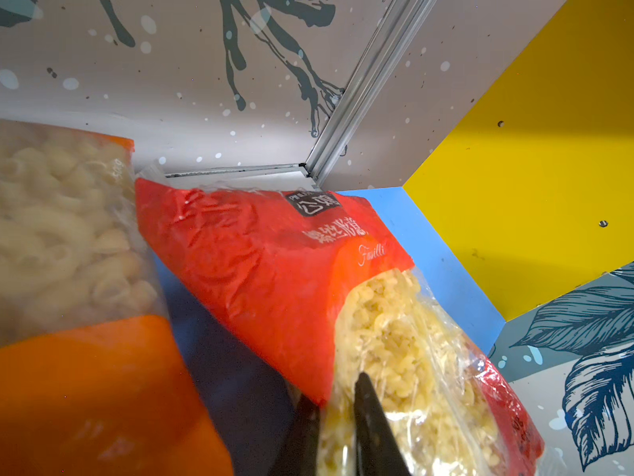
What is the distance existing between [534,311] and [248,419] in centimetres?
42.6

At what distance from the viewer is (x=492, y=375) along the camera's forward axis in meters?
0.160

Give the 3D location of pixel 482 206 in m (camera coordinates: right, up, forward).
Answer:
(0.191, 0.034, 0.293)

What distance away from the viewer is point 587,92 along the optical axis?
215 mm

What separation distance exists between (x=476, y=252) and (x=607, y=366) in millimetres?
240

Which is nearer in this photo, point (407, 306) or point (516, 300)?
point (407, 306)

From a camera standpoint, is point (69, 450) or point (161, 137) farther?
point (161, 137)

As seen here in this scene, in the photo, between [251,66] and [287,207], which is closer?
[287,207]

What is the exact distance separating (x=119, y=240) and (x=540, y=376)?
0.539m

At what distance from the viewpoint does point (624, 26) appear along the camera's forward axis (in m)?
0.193

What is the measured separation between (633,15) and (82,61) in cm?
46.9

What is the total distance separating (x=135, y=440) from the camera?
7.4 cm

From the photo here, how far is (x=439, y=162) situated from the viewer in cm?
32.1

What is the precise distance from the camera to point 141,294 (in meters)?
0.098

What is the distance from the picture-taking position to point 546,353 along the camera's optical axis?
374mm

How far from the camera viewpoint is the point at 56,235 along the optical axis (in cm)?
9.7

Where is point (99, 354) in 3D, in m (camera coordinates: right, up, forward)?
(-0.060, -0.030, 0.080)
